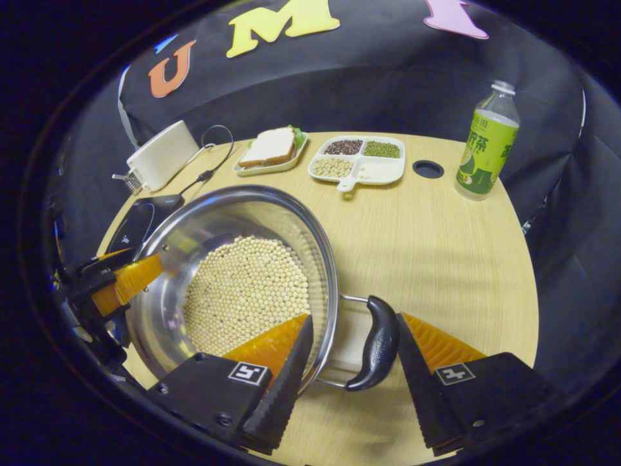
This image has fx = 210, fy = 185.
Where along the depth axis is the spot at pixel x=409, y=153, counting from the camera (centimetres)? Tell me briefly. Maybe 34.6 centimetres.
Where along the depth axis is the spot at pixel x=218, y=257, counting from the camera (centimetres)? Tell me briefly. Maybe 27.6 centimetres.
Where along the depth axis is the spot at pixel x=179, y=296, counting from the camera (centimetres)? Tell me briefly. Maybe 25.0 centimetres.
